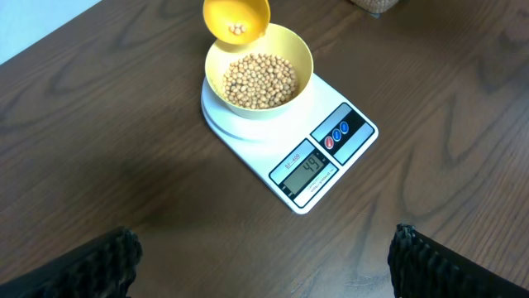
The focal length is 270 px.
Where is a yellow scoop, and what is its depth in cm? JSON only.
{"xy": [226, 12], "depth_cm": 27.0}
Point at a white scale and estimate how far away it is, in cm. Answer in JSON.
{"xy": [300, 148], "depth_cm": 32.3}
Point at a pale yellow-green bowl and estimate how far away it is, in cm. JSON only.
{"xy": [279, 42], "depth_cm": 32.4}
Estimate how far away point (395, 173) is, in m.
0.33
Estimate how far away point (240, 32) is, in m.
0.28
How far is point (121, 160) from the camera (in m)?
0.34
